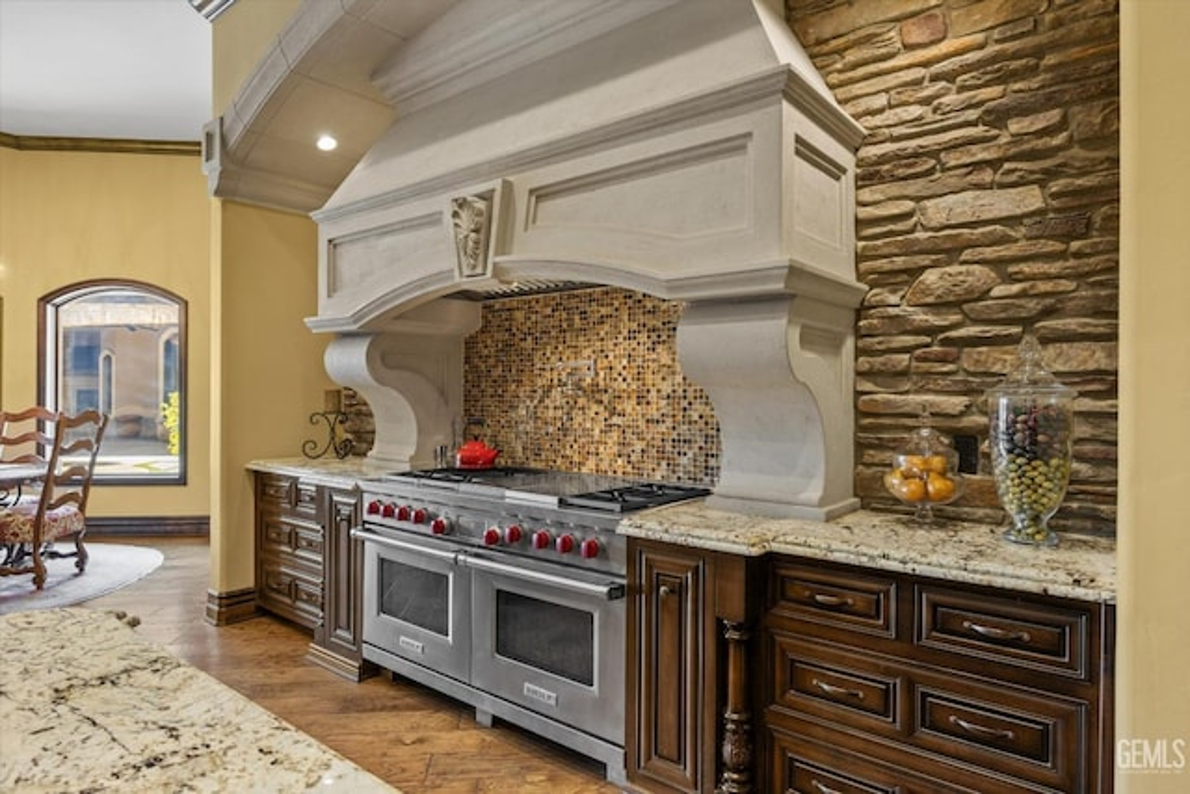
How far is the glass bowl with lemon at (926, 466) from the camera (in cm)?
220.3
